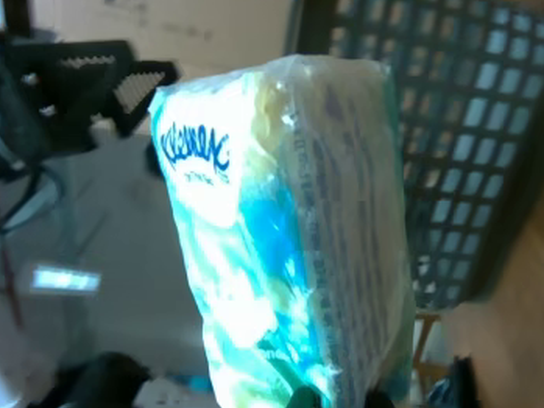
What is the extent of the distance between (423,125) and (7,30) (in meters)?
0.332

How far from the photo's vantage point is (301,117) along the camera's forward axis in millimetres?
88

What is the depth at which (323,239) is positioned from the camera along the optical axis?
8.9cm

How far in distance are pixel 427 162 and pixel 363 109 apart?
1.353 ft

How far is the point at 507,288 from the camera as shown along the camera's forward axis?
1.710 ft

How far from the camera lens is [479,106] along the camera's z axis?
451mm

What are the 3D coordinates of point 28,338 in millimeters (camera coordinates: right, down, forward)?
(-218, 124, 492)

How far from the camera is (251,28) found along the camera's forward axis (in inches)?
34.90

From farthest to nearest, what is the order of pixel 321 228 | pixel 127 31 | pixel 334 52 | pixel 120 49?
1. pixel 127 31
2. pixel 334 52
3. pixel 120 49
4. pixel 321 228

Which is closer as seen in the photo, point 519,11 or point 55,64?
point 55,64

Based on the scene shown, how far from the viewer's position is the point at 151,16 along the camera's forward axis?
902mm

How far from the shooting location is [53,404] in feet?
1.521

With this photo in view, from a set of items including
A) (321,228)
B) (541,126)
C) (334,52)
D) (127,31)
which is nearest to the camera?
(321,228)

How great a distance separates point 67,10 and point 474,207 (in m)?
0.755

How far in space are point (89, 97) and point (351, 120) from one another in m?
0.310

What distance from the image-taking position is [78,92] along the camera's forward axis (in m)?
0.369

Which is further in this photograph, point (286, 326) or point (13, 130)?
point (13, 130)

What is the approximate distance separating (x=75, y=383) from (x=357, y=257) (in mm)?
460

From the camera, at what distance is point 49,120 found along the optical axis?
1.214 feet

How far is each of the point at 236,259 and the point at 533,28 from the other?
1.427ft

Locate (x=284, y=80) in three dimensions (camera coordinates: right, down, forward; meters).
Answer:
(0.003, -0.022, 0.091)

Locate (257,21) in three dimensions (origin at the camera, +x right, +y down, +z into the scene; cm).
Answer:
(-1.9, -30.7, 88.0)

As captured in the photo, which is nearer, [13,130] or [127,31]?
[13,130]
